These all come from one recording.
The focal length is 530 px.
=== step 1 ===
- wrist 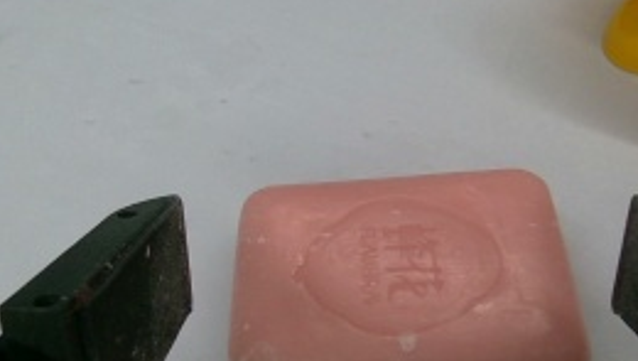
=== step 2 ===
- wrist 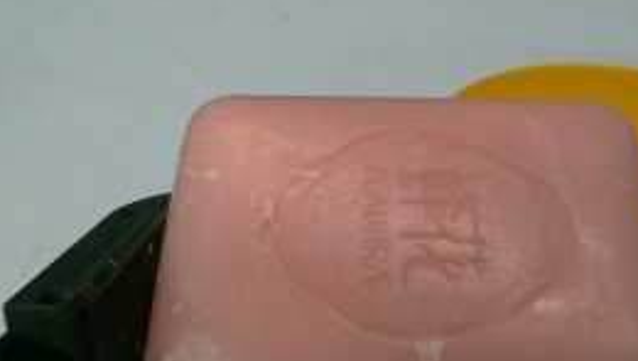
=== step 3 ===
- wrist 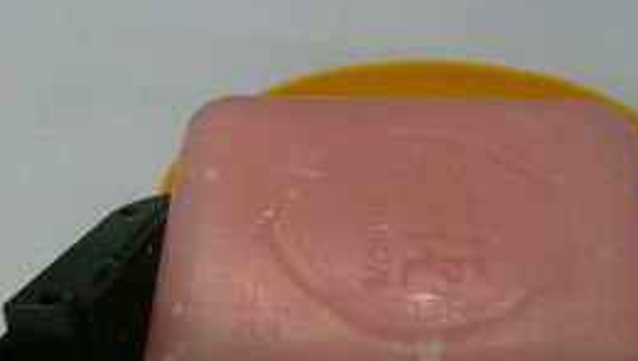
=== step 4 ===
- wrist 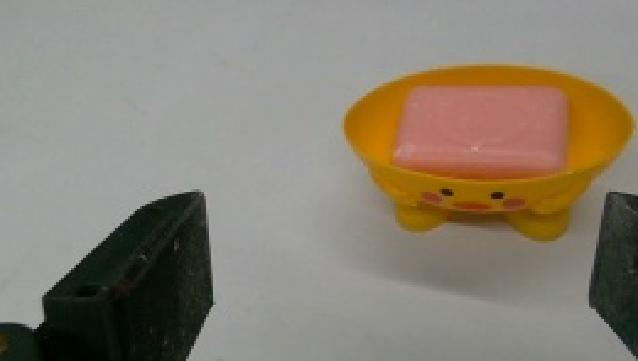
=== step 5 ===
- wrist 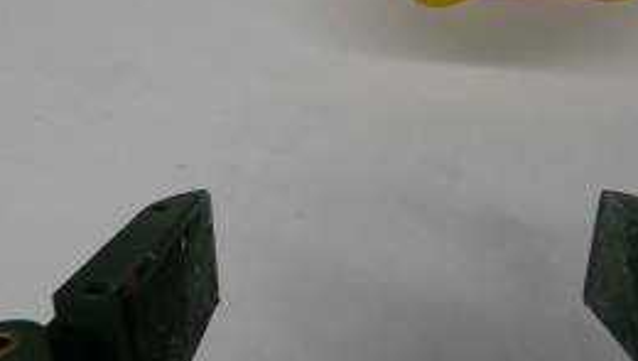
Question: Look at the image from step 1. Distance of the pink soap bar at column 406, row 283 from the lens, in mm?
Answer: 115

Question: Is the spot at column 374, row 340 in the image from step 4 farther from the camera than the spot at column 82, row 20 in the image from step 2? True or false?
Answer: false

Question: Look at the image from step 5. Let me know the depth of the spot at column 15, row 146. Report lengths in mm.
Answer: 233

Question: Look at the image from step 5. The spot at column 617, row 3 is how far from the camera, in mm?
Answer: 184

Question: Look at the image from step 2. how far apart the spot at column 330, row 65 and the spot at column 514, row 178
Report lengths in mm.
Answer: 265

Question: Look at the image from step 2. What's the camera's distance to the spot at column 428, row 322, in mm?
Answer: 70

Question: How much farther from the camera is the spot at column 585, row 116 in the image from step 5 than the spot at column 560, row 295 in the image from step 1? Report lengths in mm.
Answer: 49

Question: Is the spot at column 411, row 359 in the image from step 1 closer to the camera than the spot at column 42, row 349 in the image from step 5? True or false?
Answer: false

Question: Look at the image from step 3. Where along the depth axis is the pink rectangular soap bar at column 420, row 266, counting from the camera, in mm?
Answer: 73

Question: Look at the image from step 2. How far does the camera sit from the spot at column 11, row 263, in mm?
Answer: 302

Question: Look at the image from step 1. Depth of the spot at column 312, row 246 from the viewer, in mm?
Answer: 123

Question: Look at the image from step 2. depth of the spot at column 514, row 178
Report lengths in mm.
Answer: 80

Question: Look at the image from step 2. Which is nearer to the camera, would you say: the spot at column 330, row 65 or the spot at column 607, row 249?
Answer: spot at column 607, row 249

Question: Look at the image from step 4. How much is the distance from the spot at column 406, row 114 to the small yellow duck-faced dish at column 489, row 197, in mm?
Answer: 59

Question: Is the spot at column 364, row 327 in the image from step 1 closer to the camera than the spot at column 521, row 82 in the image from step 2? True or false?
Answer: true

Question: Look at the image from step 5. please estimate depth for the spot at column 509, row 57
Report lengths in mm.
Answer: 183

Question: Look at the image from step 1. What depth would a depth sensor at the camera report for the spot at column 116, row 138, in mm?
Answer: 188

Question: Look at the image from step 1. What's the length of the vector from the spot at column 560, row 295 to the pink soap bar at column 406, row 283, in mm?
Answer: 34

